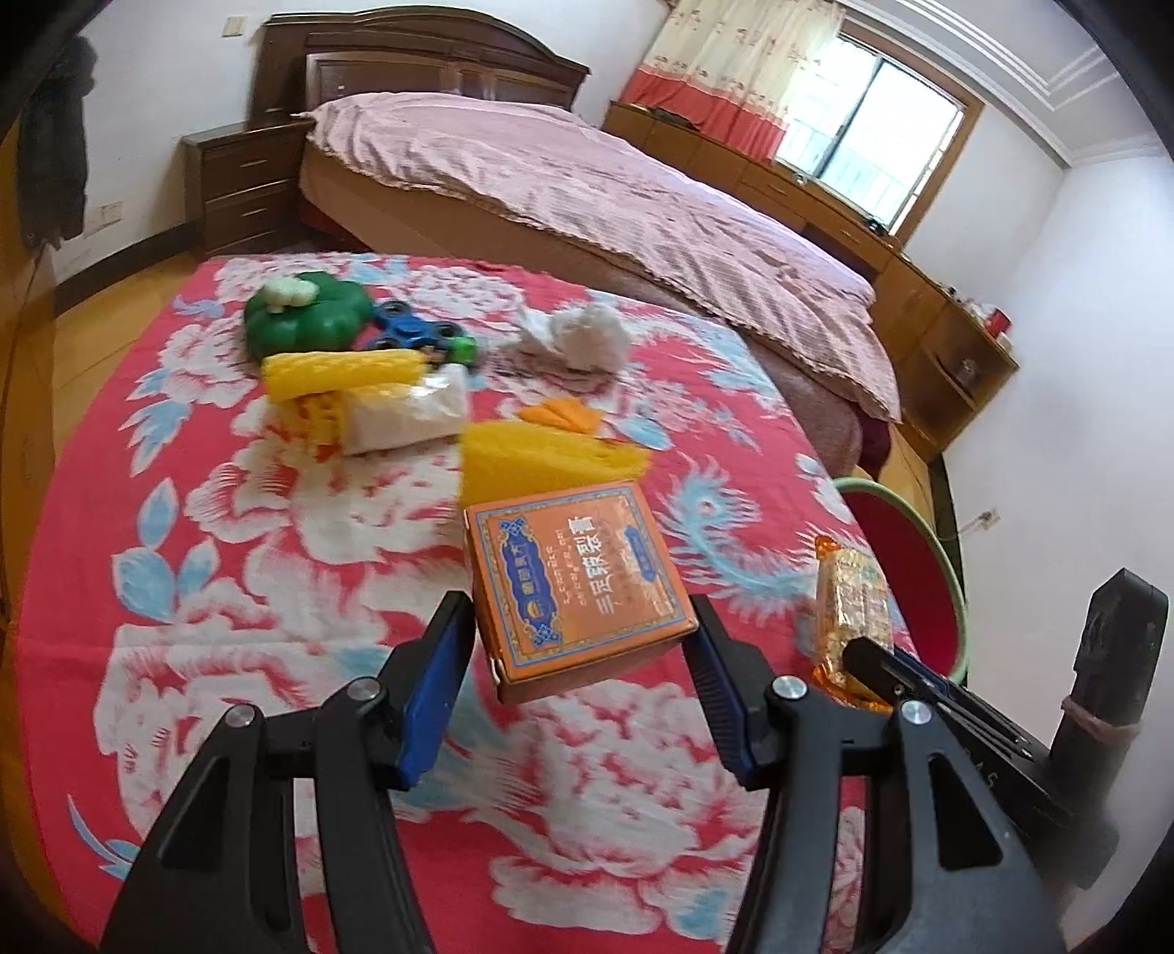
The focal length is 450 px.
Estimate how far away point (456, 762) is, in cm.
14.1
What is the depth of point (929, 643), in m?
0.362
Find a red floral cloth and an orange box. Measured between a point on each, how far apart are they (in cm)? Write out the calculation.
Red floral cloth: at (210, 564), depth ~ 14.7 cm
Orange box: at (580, 597), depth ~ 10.4 cm
Offset in the image plane ~ 16.4 cm
Depth offset = 14.7 - 10.4 = 4.3 cm
Distance = sqrt(offset in the image plane**2 + depth offset**2) = sqrt(16.4**2 + 4.3**2) = 17.0 cm
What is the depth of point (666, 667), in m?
0.195
